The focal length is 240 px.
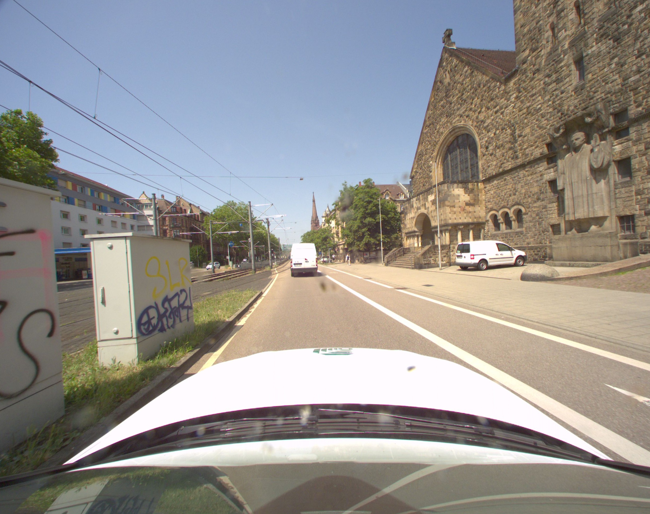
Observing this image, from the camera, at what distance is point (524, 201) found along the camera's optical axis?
16.7 metres

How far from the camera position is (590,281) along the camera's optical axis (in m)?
8.49

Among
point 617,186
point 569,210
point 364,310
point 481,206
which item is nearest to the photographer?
point 364,310

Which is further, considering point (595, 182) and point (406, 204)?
point (406, 204)

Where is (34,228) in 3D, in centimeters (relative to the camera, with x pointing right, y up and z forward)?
(-261, 24, 215)

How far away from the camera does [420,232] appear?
24.8m

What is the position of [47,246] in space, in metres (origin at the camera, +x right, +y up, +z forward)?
(-2.62, 0.08, 2.25)

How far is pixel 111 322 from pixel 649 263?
54.4 ft

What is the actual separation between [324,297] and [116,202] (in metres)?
70.7

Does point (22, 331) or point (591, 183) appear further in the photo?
point (591, 183)

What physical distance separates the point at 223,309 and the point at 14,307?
4796mm

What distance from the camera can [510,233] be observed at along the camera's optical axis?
17952mm

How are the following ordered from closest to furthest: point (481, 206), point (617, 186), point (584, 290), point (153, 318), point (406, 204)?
point (153, 318) < point (584, 290) < point (617, 186) < point (481, 206) < point (406, 204)

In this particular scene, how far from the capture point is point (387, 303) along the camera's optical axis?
7.57 m

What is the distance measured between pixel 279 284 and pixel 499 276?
11.1 m

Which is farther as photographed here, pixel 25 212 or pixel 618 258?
pixel 618 258

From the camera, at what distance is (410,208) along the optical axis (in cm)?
2513

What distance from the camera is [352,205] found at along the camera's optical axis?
37.1 meters

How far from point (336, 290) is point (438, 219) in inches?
553

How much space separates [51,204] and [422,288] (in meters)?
10.4

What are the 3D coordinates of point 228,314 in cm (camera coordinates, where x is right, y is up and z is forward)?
(-248, -141, 593)

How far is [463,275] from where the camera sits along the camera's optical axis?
1286 cm

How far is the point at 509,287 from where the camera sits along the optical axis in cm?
875
